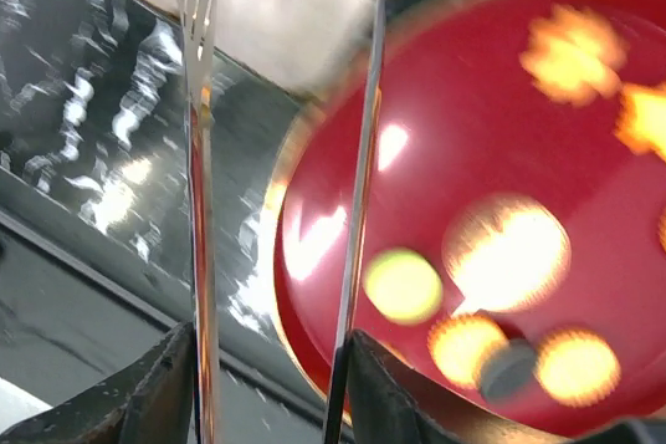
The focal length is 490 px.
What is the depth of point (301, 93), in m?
0.280
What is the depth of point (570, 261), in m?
0.307
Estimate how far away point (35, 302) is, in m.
0.368
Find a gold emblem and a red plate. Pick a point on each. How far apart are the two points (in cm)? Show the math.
Gold emblem: pixel (574, 57), depth ≈ 25.5 cm
Red plate: pixel (527, 101), depth ≈ 27.6 cm
Gap in the image plane ≈ 2.1 cm
Depth gap = 27.6 - 25.5 = 2.1 cm
Distance = √(gap in the image plane² + depth gap²) = √(2.1² + 2.1²) = 3.0 cm
